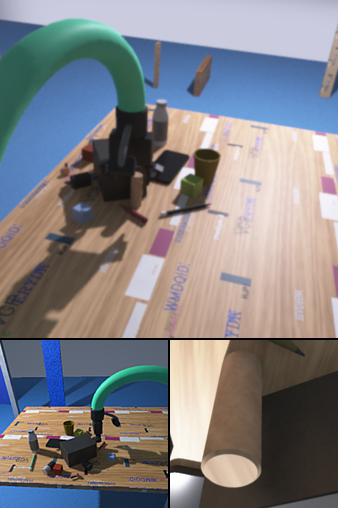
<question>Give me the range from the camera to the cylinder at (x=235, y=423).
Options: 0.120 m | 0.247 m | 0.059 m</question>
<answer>0.120 m</answer>
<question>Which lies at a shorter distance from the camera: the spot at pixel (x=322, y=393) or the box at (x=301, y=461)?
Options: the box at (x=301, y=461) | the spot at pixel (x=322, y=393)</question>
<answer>the box at (x=301, y=461)</answer>
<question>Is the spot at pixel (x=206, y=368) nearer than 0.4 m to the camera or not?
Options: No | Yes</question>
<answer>Yes</answer>
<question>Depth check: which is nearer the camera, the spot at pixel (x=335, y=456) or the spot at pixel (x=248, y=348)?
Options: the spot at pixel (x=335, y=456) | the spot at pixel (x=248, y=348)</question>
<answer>the spot at pixel (x=335, y=456)</answer>
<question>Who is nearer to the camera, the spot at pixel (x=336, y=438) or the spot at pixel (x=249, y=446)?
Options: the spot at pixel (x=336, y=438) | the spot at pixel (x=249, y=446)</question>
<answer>the spot at pixel (x=249, y=446)</answer>
